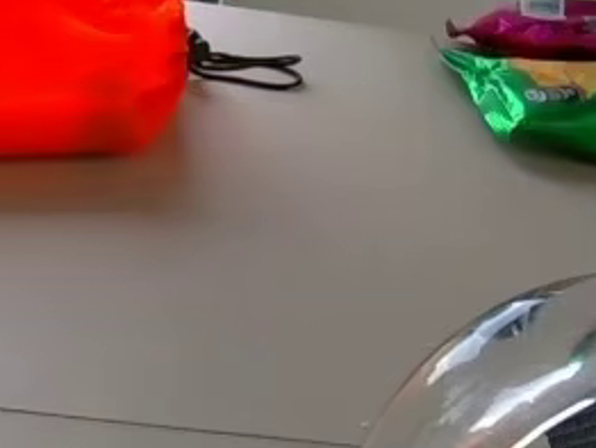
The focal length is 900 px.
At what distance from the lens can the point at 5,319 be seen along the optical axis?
20.3cm

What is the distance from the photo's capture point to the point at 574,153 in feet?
1.384

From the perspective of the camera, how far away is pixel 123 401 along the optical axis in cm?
18.6

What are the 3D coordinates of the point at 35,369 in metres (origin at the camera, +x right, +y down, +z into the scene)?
(-0.057, 0.032, 0.188)

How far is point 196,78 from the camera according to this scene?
0.409 m

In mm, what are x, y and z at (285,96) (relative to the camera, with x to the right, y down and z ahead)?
(-7, -55, 408)

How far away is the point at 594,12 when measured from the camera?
509 millimetres

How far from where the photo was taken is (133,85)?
11.17 inches

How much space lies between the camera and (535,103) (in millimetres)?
424

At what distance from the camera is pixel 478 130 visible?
420 mm

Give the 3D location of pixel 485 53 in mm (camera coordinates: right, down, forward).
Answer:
(95, -88, 508)

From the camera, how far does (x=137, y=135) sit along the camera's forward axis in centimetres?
29.2
